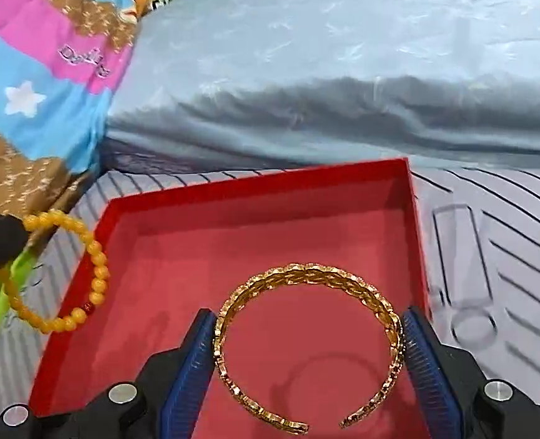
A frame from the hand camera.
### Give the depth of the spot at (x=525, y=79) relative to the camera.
It's 10.8 inches away.

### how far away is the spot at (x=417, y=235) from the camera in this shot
Maybe 7.5 inches.

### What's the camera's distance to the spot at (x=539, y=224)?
It's roughly 8.5 inches from the lens.

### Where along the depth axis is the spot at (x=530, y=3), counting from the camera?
It's roughly 14.1 inches from the lens.

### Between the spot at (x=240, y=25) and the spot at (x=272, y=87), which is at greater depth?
I think the spot at (x=240, y=25).

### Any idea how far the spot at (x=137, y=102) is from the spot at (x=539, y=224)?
Estimated: 17.6 inches.

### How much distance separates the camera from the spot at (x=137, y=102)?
It's about 17.7 inches away.

